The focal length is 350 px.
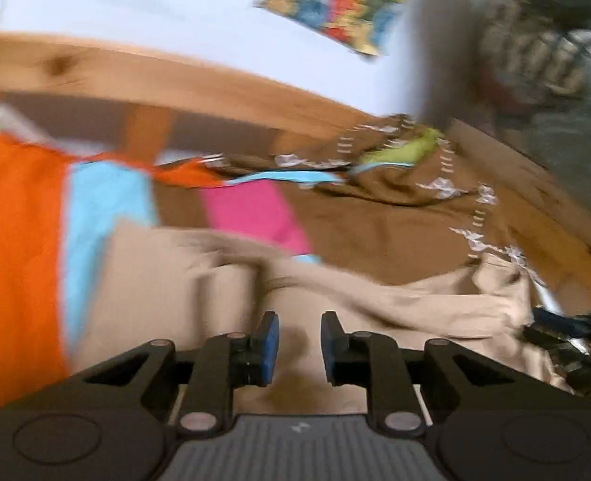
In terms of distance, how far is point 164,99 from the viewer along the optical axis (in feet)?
1.106

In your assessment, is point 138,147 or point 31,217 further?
point 138,147

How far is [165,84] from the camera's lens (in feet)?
1.076

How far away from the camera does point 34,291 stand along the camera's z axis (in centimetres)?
20.4

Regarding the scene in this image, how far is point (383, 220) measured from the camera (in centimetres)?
42.8

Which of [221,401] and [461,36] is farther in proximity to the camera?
[461,36]

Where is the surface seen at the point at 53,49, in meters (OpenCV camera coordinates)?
(-0.231, -0.181, 0.240)

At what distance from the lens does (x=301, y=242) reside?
0.362 meters

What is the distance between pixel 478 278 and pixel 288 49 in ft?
1.269

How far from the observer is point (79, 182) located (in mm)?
272

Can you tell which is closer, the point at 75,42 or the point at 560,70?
the point at 75,42

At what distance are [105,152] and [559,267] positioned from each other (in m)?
0.673

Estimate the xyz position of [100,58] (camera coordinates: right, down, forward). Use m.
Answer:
(-0.191, -0.177, 0.274)

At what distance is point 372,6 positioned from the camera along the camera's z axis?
1.510 ft

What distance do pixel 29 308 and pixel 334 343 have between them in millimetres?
219

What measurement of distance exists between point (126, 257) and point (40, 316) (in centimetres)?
8.1

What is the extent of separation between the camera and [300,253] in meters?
0.352
